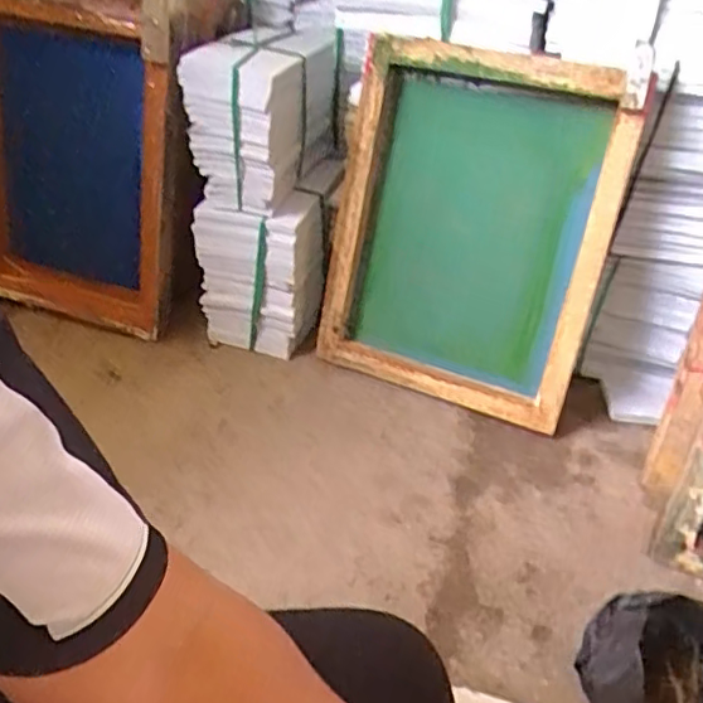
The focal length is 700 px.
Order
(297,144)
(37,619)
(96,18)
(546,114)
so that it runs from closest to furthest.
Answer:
(37,619), (546,114), (96,18), (297,144)

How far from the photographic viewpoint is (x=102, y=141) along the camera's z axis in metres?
0.987

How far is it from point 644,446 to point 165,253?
2.377 feet

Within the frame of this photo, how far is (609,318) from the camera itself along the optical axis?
0.999 metres

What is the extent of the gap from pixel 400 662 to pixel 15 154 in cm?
90.0

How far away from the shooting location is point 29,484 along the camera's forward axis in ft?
0.954

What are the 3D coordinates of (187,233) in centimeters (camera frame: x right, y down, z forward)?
(-23.5, -16.8, 100.1)

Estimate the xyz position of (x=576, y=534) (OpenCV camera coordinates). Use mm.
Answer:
(265, 216, 825)

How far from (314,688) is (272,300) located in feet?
2.218

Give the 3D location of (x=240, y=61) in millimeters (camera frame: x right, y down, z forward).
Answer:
(-136, -355, 857)

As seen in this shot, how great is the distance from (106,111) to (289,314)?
14.72 inches

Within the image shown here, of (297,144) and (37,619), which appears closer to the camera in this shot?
(37,619)

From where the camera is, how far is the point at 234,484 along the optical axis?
86.7cm

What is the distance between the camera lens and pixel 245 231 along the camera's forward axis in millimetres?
966

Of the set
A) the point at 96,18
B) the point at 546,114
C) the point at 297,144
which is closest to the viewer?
the point at 546,114

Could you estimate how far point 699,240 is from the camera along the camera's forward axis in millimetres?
884

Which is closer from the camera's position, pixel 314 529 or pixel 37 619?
pixel 37 619

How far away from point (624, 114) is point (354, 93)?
37.0cm

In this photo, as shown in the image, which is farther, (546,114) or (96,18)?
(96,18)

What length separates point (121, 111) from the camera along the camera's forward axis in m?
0.957

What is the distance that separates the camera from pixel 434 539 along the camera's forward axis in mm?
799

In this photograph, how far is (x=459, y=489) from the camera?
0.881m

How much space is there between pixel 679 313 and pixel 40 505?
0.871m
